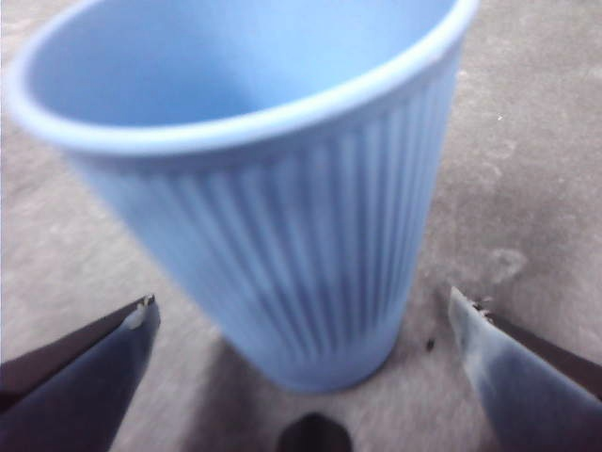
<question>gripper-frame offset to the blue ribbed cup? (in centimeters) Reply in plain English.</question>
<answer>To get to the blue ribbed cup: 0.3 cm to the left, 5.2 cm up and 5.8 cm back.</answer>
